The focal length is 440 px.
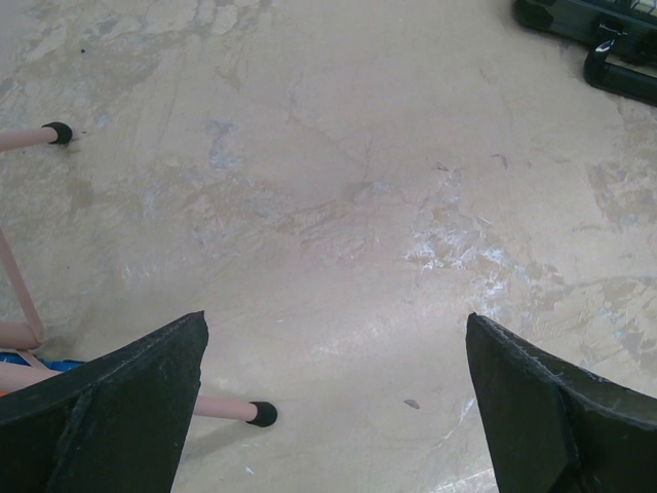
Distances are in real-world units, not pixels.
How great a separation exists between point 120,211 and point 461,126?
0.355 m

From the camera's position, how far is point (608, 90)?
502mm

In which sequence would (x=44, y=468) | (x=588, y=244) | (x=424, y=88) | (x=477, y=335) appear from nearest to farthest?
(x=44, y=468) < (x=477, y=335) < (x=588, y=244) < (x=424, y=88)

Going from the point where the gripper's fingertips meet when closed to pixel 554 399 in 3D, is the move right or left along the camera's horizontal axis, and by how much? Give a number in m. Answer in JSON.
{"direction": "right", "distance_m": 0.040}

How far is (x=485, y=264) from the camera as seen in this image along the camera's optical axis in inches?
16.89

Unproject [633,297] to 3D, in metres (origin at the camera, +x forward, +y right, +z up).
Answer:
(0.429, 0.315, -0.052)

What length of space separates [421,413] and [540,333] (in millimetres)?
141

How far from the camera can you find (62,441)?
0.077 m

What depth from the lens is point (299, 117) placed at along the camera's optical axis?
1.521 ft

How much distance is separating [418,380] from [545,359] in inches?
12.20

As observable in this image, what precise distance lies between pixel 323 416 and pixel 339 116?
29.7 centimetres

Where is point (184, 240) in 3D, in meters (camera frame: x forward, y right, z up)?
(0.417, -0.132, 0.005)

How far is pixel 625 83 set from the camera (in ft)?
1.597

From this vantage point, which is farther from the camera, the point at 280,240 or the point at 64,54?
the point at 64,54

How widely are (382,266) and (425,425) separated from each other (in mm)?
148

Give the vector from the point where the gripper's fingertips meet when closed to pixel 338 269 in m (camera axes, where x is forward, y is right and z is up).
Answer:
(0.270, 0.007, 0.004)

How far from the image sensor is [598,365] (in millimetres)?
406

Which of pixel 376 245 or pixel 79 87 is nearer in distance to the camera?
pixel 376 245

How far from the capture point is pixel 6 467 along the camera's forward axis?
6.5 cm

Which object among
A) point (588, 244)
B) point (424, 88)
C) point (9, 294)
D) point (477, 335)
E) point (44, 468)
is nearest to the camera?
point (44, 468)

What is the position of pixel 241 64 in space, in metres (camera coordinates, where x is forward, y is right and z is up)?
(0.478, -0.092, 0.194)

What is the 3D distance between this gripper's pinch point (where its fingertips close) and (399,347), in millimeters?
268

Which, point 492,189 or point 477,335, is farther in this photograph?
point 492,189

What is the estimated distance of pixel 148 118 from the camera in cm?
45.1

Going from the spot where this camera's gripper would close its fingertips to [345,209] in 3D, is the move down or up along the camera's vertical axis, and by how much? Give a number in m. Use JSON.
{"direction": "up", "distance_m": 0.062}

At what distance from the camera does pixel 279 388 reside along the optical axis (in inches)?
15.08

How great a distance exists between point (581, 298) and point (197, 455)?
15.15 inches
